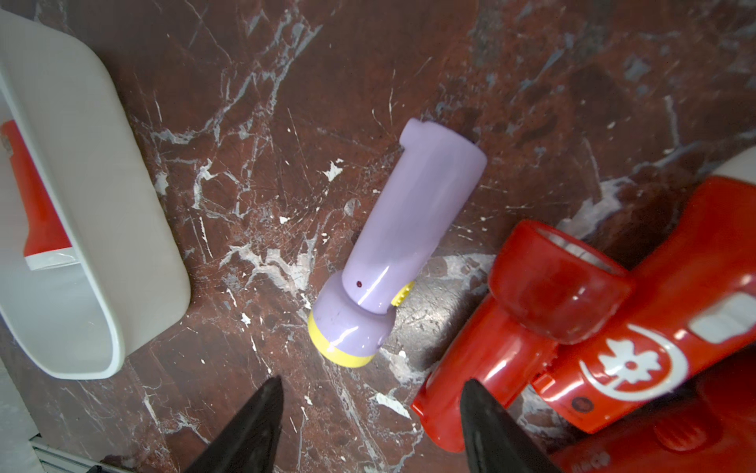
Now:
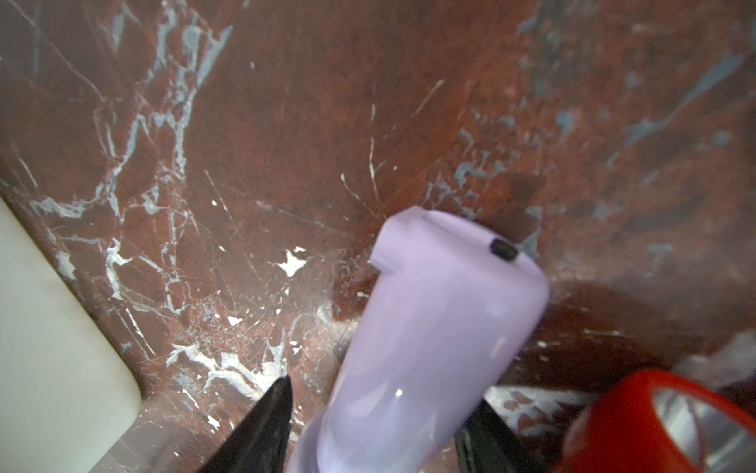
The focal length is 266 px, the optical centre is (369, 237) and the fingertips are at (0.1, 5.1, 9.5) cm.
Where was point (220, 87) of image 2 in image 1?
[309, 57]
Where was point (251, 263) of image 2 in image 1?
[305, 172]
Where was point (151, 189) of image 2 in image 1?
[247, 121]
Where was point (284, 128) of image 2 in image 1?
[342, 82]
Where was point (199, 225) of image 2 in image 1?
[274, 146]
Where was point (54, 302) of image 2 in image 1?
[151, 205]
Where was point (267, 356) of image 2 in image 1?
[303, 248]
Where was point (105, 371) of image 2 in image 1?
[172, 264]
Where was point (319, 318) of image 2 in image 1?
[345, 212]
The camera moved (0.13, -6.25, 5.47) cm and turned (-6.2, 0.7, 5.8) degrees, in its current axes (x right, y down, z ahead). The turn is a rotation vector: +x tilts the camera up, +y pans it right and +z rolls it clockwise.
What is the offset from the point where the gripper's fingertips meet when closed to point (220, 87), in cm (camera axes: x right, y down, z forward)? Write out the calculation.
In image 1: (309, 57)
Lens distortion: small, but non-square pixels can throw off triangulation
Estimated depth: about 8.6 cm
Right of the camera: about -4.8 cm
Down from the camera: about -4.5 cm
From the fingertips = (right, down, depth) - fingertips = (-4.8, -4.5, 8.6) - (0.1, 5.1, 9.5) = (-4.9, -9.6, -0.9) cm
Between the fingers? no
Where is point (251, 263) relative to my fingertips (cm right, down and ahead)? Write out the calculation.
In image 1: (305, 172)
Lens distortion: small
With the camera's turn undone = (305, 172) rotated by (6.2, -0.7, -5.8) degrees = (291, 148)
Disparity in y = 148 - 263 = -115 px
Pixels from centre = 148 - 237 = -89 px
Depth = (focal length * move down - pixels from centre * move ahead) / disparity = (266 * (-6.25) - (-89) * 5.47) / (-115) = (-1662.5 - (-486.83)) / (-115) = -1175.67 / (-115) = 10.2 cm
Right of the camera = (x - centre x) * depth / focal length = (251 - 369) * 10.2 / 266 = -4.5 cm
Down from the camera = (y - centre y) * depth / focal length = (263 - 237) * 10.2 / 266 = 1.0 cm
From the fingertips = (right, down, depth) - fingertips = (-4.5, 1.0, 10.2) - (0.1, 5.1, 9.5) = (-4.6, -4.1, 0.7) cm
Between the fingers? no
